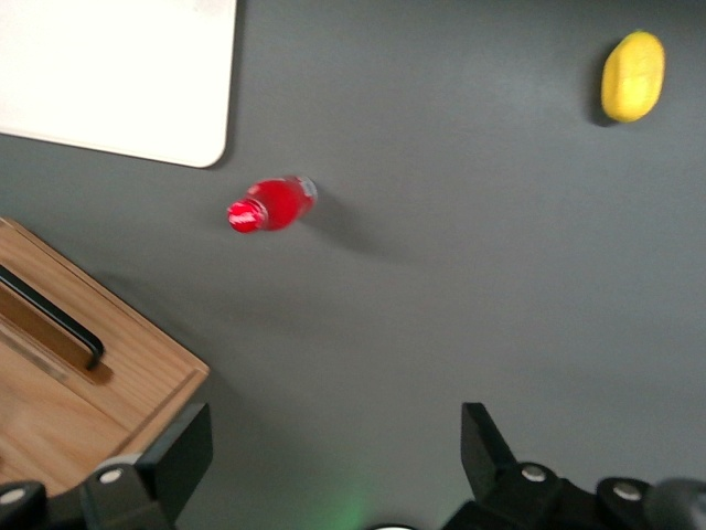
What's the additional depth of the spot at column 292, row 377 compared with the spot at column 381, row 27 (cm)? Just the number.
12.0

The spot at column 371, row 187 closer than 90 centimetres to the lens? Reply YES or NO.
YES

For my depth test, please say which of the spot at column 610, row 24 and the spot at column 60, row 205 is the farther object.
spot at column 60, row 205

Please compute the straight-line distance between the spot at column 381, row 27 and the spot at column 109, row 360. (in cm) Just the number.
48.5

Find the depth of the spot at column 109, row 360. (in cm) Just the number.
48.3

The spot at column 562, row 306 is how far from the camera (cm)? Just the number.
53.7

